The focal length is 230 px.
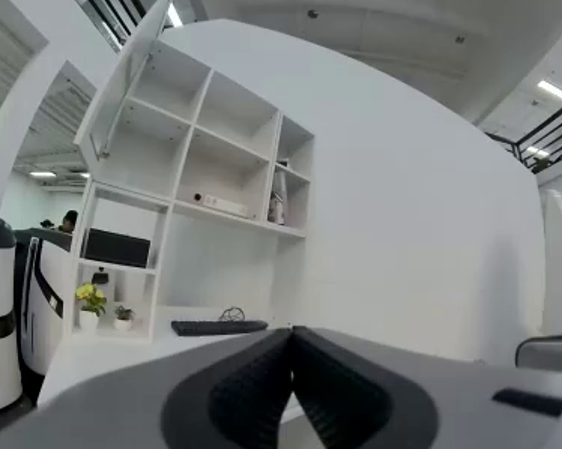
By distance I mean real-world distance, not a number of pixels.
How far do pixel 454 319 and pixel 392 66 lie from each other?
5408 millimetres

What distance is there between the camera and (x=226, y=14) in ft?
10.28

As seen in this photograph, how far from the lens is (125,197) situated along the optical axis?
71.0 cm

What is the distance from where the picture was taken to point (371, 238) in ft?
4.57

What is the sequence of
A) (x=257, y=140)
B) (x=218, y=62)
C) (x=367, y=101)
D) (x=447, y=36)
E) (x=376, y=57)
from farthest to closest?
(x=376, y=57), (x=447, y=36), (x=218, y=62), (x=367, y=101), (x=257, y=140)

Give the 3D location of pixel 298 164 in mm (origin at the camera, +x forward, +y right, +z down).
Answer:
(1363, 105, -371)

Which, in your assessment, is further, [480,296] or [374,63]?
[374,63]

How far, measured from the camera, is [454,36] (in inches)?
119.25

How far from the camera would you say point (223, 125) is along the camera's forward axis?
118.2cm

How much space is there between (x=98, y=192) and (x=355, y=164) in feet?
4.82

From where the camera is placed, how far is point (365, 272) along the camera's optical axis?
4.418 ft

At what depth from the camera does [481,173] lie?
143.5cm

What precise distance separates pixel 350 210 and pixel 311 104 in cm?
92.7

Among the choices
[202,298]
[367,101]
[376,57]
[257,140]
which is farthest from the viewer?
[376,57]

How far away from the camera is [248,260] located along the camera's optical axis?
145.3 centimetres

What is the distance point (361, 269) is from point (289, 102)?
4.518 ft

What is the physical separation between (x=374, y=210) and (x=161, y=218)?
124.1cm

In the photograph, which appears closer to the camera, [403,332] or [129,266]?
[129,266]

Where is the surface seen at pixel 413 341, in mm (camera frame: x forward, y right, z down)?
(1227, 840, 754)

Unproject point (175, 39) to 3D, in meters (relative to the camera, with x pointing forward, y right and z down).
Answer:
(2.069, -1.254, -2.145)

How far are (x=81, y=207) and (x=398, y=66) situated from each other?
6.05 meters

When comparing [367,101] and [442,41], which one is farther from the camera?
[442,41]

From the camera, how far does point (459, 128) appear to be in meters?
1.54
